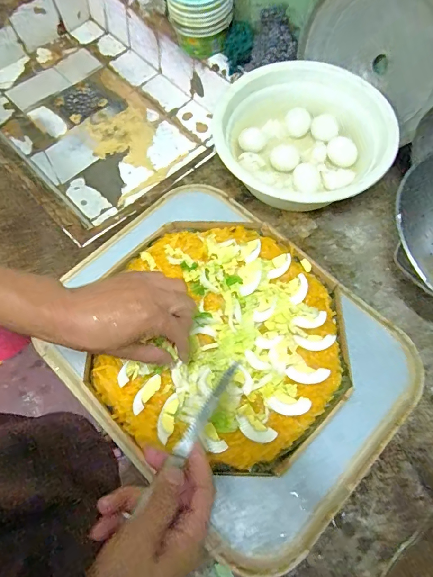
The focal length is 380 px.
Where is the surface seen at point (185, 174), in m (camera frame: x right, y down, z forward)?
(-0.050, -0.186, 0.613)

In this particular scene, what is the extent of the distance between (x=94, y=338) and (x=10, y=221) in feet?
1.169

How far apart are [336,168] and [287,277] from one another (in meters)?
0.216

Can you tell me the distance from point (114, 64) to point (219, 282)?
2.214 ft

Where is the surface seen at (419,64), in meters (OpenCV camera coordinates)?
(0.280, -0.309, 0.521)

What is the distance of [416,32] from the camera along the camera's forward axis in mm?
510

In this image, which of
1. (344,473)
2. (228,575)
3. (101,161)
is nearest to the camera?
(344,473)

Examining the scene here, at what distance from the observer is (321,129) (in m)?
0.594

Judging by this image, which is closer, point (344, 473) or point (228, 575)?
point (344, 473)

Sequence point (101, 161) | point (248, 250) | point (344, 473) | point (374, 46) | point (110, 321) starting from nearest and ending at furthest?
point (110, 321)
point (344, 473)
point (248, 250)
point (374, 46)
point (101, 161)

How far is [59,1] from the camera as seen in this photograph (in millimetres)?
840

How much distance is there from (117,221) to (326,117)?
363mm

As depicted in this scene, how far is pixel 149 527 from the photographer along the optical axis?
283 millimetres

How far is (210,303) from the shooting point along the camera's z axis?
0.465 metres

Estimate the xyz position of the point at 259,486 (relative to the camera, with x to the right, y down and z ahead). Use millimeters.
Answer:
(48, 222, 423)

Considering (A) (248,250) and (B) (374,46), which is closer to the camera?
(A) (248,250)

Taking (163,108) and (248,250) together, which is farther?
(163,108)

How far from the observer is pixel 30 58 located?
0.860 meters

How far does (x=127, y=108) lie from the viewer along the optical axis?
81.2 cm

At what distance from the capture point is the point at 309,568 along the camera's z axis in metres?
0.405

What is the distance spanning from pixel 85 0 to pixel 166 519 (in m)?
1.034

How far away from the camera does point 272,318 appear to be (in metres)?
0.455

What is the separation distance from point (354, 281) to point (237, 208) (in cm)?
20.6
